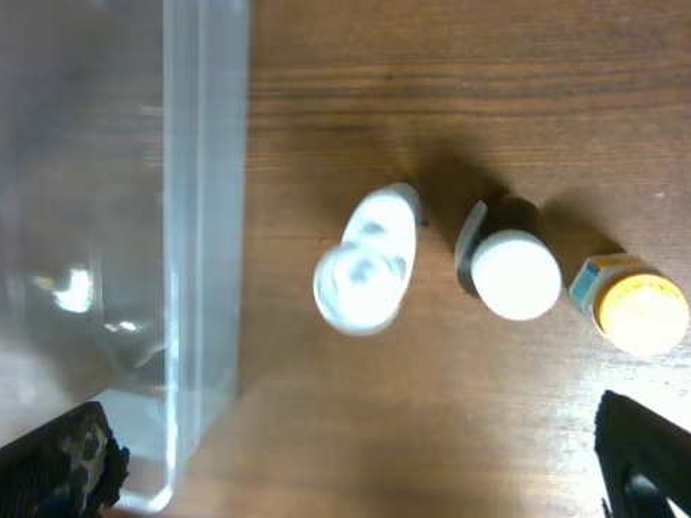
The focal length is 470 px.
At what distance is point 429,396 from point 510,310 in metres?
0.151

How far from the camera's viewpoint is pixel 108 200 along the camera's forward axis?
33.2 cm

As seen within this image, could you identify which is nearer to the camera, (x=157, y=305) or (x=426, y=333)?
(x=426, y=333)

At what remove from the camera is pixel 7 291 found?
0.368m

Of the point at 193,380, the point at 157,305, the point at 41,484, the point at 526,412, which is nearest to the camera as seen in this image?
the point at 41,484

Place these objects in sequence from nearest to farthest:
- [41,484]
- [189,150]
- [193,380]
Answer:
[41,484] → [189,150] → [193,380]

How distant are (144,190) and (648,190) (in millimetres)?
316

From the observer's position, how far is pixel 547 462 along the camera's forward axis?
0.999ft

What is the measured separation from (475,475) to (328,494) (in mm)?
107

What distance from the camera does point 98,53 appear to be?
1.024 ft

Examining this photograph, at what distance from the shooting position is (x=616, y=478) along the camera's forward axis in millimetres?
87

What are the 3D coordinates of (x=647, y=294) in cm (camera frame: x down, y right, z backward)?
(1.7, 14.4, -22.5)

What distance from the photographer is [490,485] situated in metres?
0.316

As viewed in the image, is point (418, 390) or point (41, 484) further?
point (418, 390)

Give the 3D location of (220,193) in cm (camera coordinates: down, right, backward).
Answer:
(-3.8, -7.2, -26.9)

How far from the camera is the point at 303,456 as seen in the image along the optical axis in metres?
0.341

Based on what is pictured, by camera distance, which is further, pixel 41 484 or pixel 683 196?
pixel 683 196

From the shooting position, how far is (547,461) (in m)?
0.304

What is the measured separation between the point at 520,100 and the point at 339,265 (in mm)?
158

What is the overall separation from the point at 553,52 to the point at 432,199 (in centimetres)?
10.3

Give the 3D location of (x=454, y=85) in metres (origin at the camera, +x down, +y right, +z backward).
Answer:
(-0.100, 0.063, -0.270)

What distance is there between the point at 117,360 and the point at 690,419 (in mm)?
391

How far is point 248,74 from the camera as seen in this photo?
293mm
